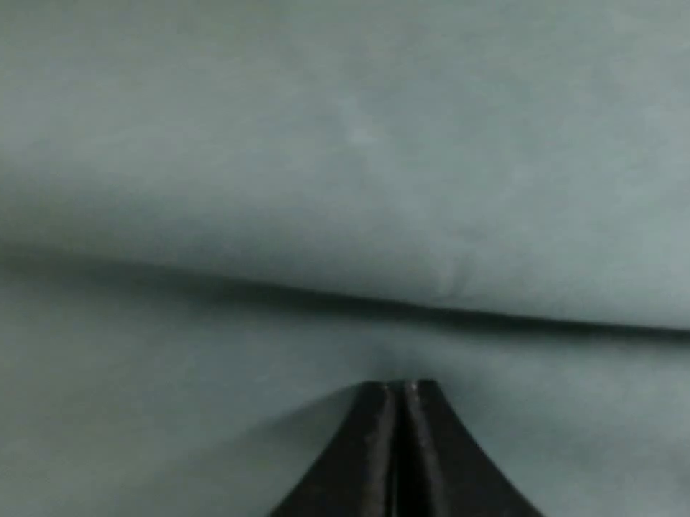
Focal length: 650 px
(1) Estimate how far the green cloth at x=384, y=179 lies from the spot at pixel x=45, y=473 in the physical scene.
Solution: 8.0 centimeters.
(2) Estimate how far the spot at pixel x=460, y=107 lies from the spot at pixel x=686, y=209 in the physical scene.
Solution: 4.6 centimeters.
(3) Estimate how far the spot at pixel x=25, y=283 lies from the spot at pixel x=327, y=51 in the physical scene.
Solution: 6.5 centimeters.
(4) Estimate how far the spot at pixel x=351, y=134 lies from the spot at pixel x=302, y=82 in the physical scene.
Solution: 1.2 centimeters.
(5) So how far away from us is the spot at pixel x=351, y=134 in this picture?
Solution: 11.1 centimeters.
